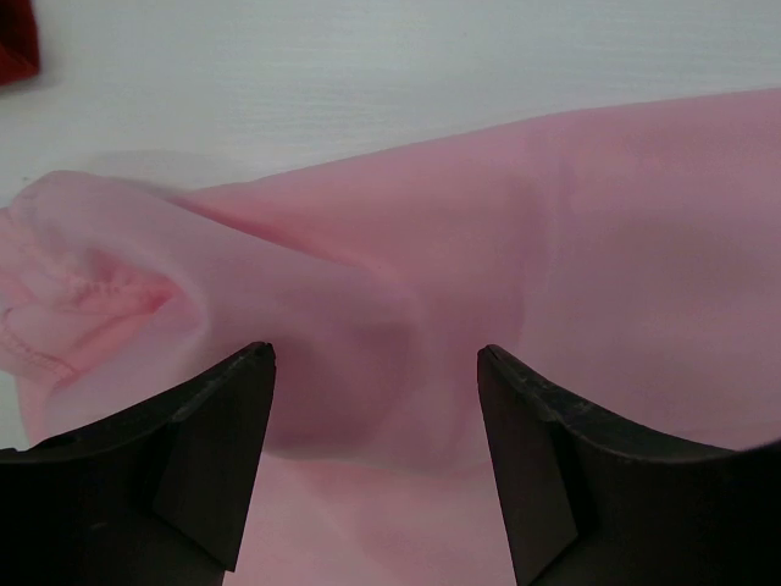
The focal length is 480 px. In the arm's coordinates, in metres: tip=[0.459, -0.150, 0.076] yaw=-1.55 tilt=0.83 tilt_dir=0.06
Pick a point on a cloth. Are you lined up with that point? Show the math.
Cloth: pixel (601, 243)
Where the gripper would land if lowered vertically: (382, 337)
Offset right in the image ~ 0.088 m
Offset up in the image ~ 0.035 m
Image right, in the arm's axes = (cos(yaw), sin(yaw)) = (cos(-1.55), sin(-1.55)) = (0.021, -1.000)
Image up, in the arm's axes = (-sin(yaw), cos(yaw)) = (1.000, 0.021)
Move = offset right * image right + offset up * image up = 0.088 * (0.021, -1.000) + 0.035 * (1.000, 0.021) = (0.037, -0.087) m
Target = tip + move = (0.459, -0.150) + (0.037, -0.087) = (0.496, -0.237) m
Distance to move = sqrt(0.037**2 + (-0.087)**2) = 0.095 m
Lined up (within 0.02 m)? 0.095 >= 0.02, so no
